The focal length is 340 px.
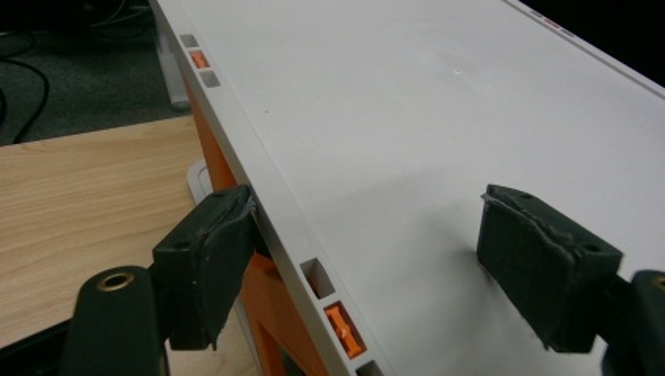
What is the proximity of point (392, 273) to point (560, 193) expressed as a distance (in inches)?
4.09

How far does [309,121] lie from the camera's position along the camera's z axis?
0.496 ft

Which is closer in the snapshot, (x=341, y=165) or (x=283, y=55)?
(x=341, y=165)

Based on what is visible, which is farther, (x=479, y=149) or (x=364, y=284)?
(x=479, y=149)

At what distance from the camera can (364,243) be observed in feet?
0.334

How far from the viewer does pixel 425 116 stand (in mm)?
171

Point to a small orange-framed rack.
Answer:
(262, 312)

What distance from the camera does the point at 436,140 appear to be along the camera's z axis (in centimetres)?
16.2

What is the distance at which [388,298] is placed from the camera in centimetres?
9.1

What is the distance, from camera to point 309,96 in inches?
6.51

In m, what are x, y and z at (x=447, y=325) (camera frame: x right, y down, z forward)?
(0.030, 0.036, 0.089)

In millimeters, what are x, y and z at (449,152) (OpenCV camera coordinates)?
(54, -16, 157)

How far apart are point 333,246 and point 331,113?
0.082 m

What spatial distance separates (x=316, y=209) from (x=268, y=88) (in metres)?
0.081

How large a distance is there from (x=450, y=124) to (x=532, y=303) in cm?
11.0

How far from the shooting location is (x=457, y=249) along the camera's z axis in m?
0.109

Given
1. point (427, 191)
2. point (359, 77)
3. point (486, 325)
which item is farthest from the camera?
point (359, 77)

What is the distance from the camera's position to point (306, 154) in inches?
5.22
